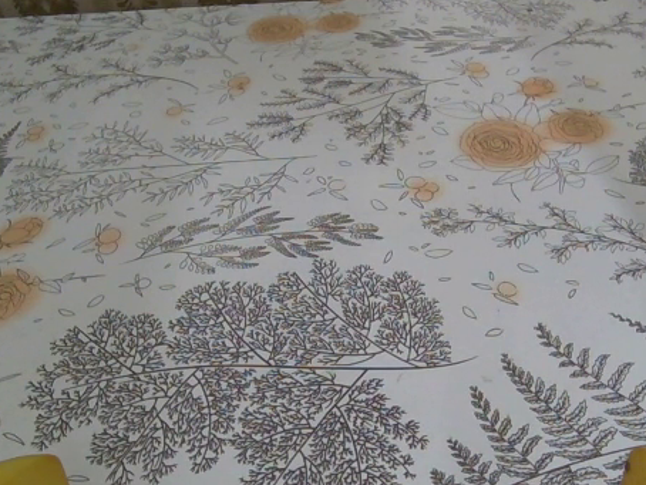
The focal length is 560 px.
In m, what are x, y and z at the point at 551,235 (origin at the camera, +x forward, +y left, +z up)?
(0.234, -0.097, 0.003)

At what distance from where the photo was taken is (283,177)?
0.901 feet

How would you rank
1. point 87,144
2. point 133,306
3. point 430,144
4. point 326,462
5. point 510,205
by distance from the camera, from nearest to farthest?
1. point 326,462
2. point 133,306
3. point 510,205
4. point 430,144
5. point 87,144

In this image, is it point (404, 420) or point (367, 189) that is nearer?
point (404, 420)

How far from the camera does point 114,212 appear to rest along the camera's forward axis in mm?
267

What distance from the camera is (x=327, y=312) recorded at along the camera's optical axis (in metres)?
0.22

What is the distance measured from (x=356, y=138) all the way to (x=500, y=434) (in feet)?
0.55

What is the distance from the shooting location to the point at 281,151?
28.9 centimetres

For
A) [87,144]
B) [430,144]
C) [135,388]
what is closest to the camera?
[135,388]

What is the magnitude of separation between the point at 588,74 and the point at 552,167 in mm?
89

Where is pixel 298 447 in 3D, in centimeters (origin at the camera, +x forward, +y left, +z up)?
(18.1, 0.8, -6.8)

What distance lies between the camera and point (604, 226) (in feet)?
0.77

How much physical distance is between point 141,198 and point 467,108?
0.18 metres

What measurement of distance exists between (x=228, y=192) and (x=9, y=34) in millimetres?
258

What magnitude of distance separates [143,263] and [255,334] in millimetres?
66

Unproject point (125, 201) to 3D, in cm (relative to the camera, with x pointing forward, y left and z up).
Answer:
(27.2, 9.5, 2.0)

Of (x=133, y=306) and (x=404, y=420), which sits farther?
(x=133, y=306)

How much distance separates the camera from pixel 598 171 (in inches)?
10.20

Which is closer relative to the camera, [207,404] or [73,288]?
[207,404]

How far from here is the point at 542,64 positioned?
1.069 ft

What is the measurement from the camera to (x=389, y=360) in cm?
20.0

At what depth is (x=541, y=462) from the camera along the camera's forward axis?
0.17 metres

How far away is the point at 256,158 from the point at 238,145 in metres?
0.01
